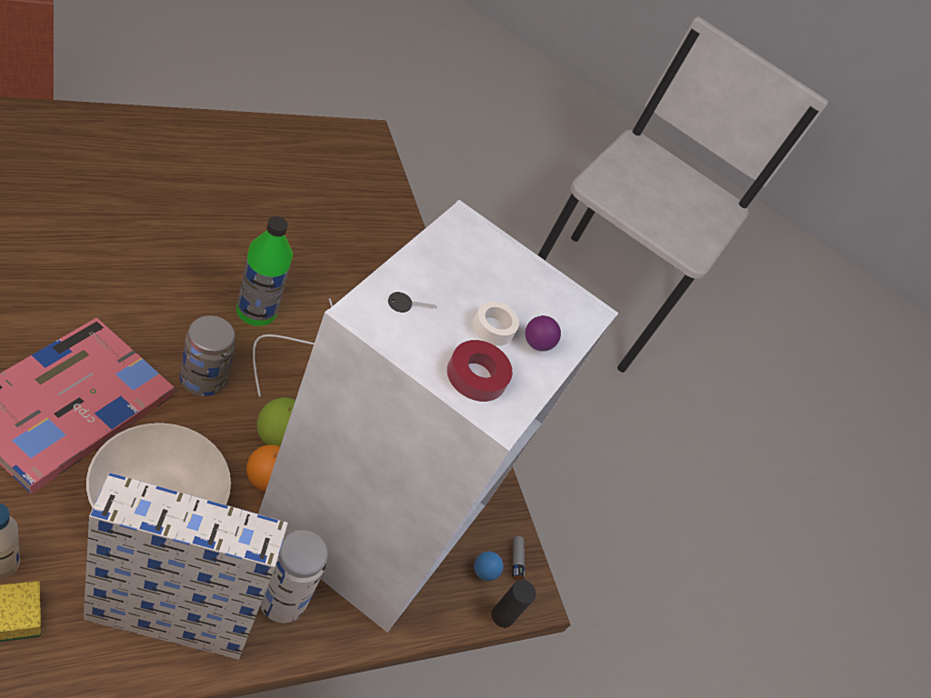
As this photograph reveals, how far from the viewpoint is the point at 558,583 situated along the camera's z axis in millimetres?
2344

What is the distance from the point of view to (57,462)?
4.221 ft

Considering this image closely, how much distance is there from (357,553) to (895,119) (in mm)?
2783

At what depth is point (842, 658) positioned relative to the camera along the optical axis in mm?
2480

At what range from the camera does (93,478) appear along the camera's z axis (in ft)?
4.15

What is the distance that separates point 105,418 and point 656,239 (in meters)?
1.63

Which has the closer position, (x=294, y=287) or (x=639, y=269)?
(x=294, y=287)

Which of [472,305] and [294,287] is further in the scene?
[294,287]

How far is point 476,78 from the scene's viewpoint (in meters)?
3.57

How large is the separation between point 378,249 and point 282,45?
1835 millimetres

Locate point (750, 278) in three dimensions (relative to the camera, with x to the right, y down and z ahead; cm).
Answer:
(100.6, -24.9, 335.6)

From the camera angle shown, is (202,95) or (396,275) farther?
(202,95)

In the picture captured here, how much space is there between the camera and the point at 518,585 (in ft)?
4.34

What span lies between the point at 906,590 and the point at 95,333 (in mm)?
2319

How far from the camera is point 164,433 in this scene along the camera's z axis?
1343 millimetres

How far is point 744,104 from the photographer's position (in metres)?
2.62

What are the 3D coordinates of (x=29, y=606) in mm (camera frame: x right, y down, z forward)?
(-528, 312, 1151)
